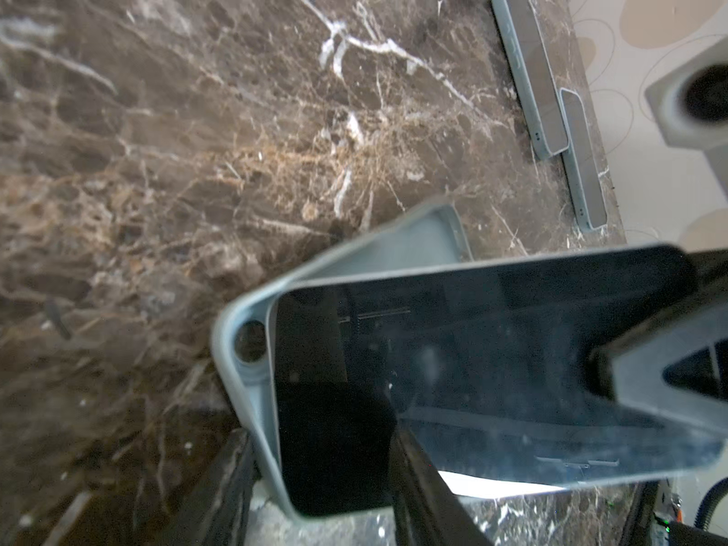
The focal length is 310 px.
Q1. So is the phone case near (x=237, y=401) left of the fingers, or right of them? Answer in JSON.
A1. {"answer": "left"}

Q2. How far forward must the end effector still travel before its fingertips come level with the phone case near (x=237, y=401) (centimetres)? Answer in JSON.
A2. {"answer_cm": 1.0}

